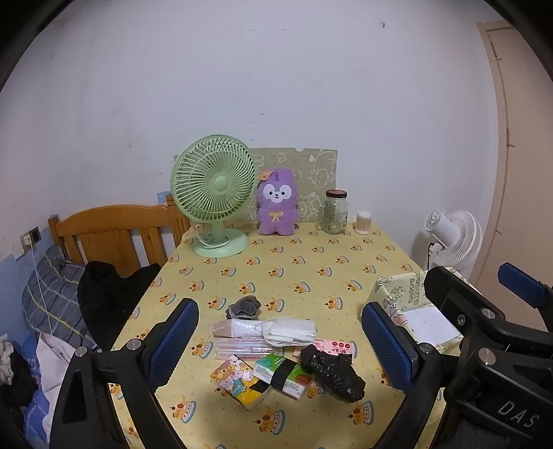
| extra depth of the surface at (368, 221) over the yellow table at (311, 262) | 5.7 in |
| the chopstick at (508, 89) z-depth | can't see any chopstick |
